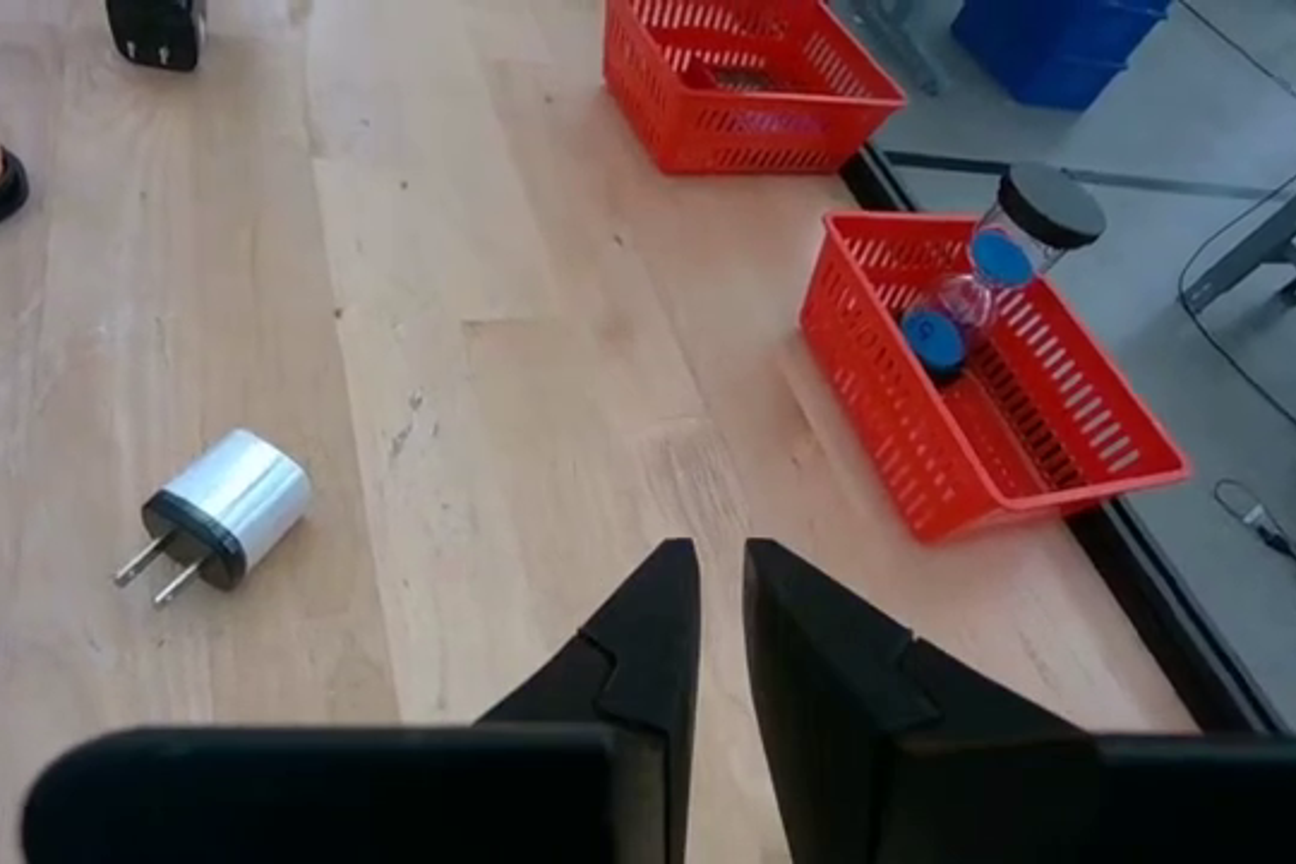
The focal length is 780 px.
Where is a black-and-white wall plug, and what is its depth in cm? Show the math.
Position in the image: (224, 512)
Opposite edges: (167, 485), (249, 567)
Size in the image = sqrt((249 - 167)**2 + (567 - 485)**2) = 116 px
True size ~ 3.1 cm
Depth = focal length * true size / size in the image = 780 * 3.1 / 116 = 20.8 cm
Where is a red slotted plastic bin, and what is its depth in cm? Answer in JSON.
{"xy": [1035, 440], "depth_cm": 36.2}
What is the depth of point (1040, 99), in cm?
265.9
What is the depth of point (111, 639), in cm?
20.9
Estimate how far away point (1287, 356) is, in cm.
218.3
